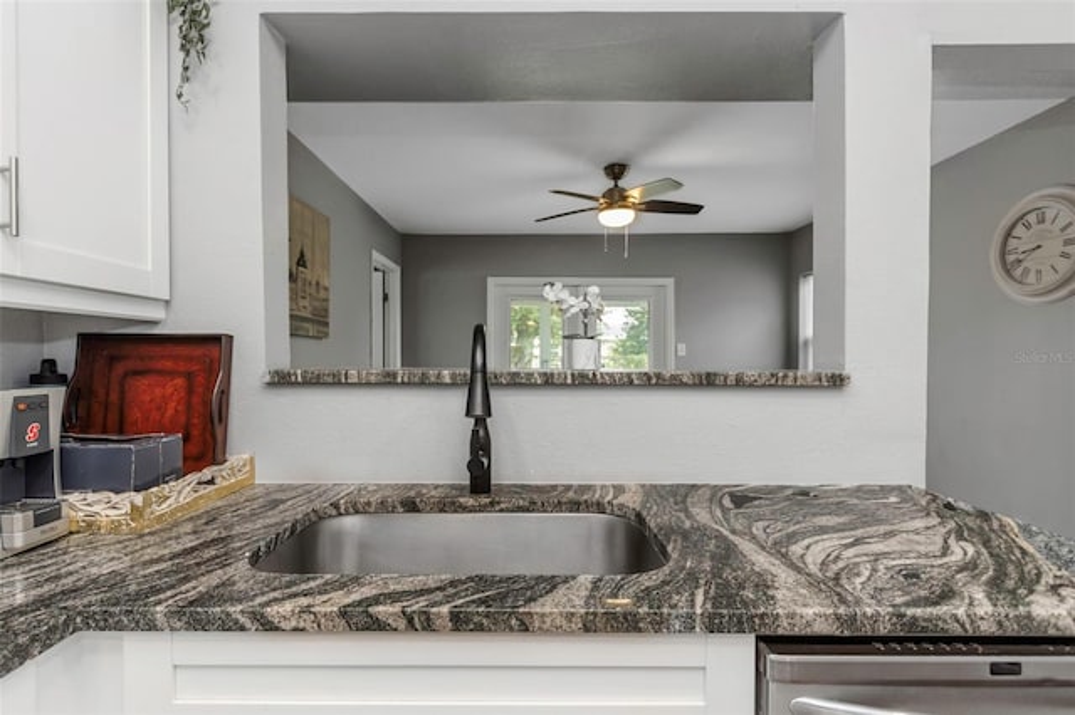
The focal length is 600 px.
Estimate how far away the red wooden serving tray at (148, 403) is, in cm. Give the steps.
Edge pixels: (64, 404), (229, 404)
Actual span ≈ 34.4 cm
Apparent span = 229 - 64 = 165 px
Depth = focal length · actual span / apparent span = 600 · 34.4 / 165 = 125.1 cm
